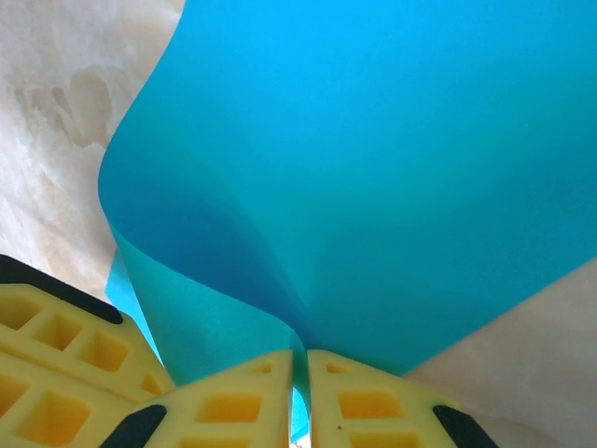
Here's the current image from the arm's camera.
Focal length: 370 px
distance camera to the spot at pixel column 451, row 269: 67 millimeters
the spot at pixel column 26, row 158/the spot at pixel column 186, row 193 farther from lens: the spot at pixel column 26, row 158
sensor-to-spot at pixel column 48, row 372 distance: 78 millimeters
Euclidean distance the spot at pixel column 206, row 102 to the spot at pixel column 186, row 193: 26 millimeters
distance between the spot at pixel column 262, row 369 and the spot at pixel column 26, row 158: 158 millimeters
